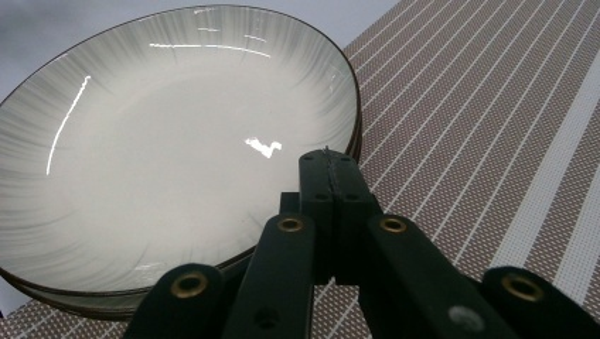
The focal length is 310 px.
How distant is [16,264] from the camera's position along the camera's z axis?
0.369ft

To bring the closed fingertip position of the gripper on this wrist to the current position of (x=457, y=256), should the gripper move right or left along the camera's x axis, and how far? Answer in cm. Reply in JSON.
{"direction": "right", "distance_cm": 6.2}

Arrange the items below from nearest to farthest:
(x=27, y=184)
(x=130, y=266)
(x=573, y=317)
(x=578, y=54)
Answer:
(x=573, y=317) < (x=130, y=266) < (x=27, y=184) < (x=578, y=54)

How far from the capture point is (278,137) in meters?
0.18

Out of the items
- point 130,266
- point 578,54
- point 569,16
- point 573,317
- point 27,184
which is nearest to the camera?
point 573,317

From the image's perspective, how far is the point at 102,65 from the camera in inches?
8.06

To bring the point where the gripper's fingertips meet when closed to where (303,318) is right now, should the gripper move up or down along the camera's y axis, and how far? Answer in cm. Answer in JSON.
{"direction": "down", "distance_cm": 1.7}

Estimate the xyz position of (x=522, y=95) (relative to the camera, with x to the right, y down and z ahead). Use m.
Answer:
(0.140, -0.047, 0.192)

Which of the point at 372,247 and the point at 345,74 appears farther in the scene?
the point at 345,74

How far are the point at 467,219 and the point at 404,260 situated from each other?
0.11 m

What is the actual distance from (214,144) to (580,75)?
0.24m

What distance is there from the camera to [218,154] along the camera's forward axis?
177 millimetres

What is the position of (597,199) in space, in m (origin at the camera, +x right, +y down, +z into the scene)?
(0.143, 0.015, 0.147)

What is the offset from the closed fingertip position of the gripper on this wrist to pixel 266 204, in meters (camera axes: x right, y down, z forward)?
(-0.026, 0.011, 0.047)

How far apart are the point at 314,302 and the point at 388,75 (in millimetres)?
160

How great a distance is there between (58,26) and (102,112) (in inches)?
6.67

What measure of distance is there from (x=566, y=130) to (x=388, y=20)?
0.505ft

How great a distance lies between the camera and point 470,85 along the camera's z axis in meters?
0.20

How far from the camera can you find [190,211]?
15.9 centimetres

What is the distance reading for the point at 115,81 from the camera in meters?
0.20

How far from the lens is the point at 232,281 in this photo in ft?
0.21

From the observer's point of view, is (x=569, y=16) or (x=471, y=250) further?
(x=569, y=16)

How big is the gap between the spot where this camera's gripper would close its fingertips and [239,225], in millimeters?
57

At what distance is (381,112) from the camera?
195mm

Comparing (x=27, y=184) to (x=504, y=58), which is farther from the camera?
(x=504, y=58)

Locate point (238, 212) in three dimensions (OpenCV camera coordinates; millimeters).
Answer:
(-31, 22, 156)

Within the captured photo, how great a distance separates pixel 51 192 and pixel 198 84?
105mm
